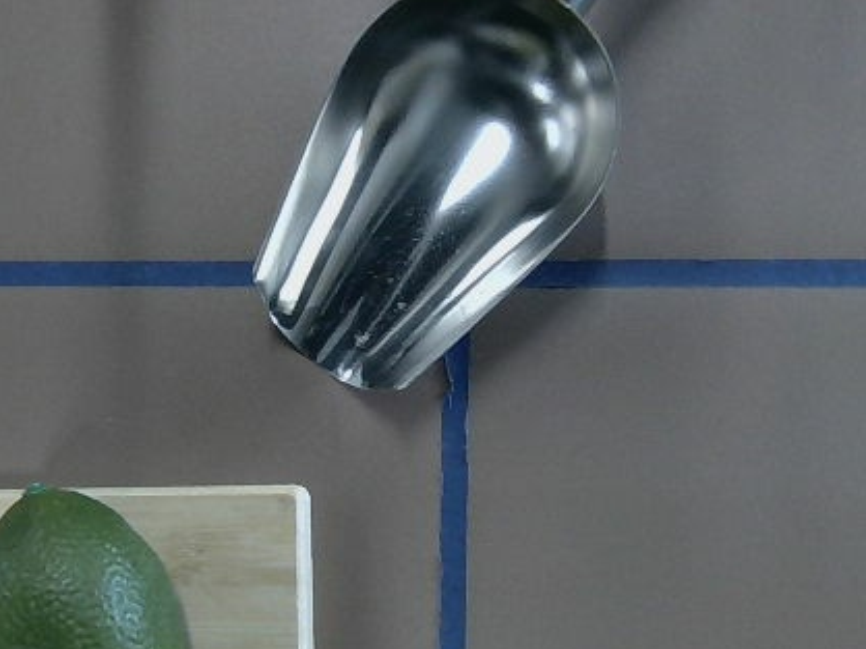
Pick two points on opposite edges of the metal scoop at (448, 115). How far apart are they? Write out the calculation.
Actual size ≈ 9.6 cm
Edges: (345, 69), (602, 185)
Size in the image = √((602 − 345)² + (185 − 69)²) = 282 px
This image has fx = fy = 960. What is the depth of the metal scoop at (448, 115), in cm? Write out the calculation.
Distance = focal length × actual size / size in the image = 960 × 9.6 / 282 = 32.7 cm
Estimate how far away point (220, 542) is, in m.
0.350
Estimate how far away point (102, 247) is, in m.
0.374
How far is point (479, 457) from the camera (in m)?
0.358
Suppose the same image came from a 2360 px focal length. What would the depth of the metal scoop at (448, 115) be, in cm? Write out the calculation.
Distance = focal length × actual size / size in the image = 2360 × 9.6 / 282 = 80.3 cm
